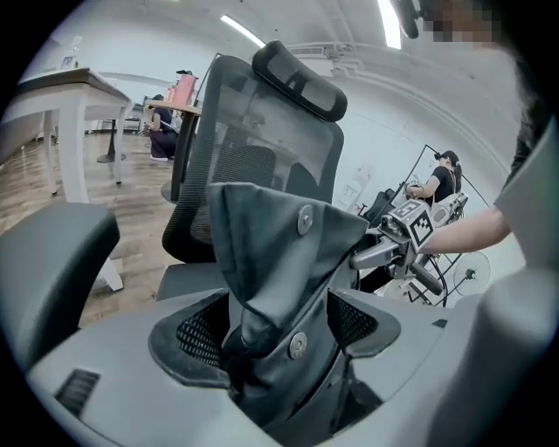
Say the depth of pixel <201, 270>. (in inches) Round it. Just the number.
10
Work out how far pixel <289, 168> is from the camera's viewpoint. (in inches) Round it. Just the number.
14
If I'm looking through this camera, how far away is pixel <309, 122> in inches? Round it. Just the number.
15
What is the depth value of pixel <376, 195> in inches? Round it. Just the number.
82
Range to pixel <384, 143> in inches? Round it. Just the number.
73
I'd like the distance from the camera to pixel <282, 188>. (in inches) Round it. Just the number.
14
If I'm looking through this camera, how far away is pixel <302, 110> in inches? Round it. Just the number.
14
